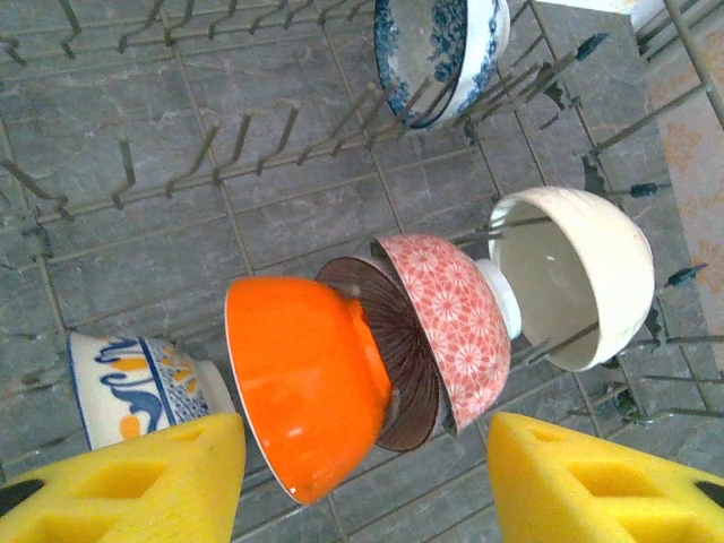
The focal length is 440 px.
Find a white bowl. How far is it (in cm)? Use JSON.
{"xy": [549, 266], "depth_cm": 31.1}
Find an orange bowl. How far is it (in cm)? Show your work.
Location: (312, 381)
Edges: (272, 277), (347, 475)
Size in the image = √((347 − 272)² + (475 − 277)²) = 212 px
Actual size ≈ 9.8 cm
Distance = focal length × actual size / size in the image = 440 × 9.8 / 212 = 20.3 cm
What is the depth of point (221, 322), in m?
0.301
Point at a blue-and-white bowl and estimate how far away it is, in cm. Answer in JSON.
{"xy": [438, 40], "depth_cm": 32.0}
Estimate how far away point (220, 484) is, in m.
0.079
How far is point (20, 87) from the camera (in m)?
0.300
